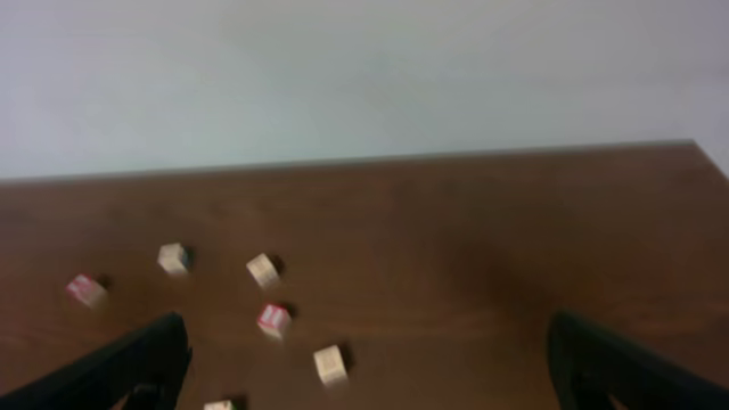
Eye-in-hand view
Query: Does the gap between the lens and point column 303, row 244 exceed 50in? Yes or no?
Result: no
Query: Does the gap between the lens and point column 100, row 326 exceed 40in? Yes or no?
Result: no
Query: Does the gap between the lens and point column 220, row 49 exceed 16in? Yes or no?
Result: yes
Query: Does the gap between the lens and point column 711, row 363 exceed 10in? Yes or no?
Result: yes
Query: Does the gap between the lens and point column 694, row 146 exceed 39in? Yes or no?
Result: no
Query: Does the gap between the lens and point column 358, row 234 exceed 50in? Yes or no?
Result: no
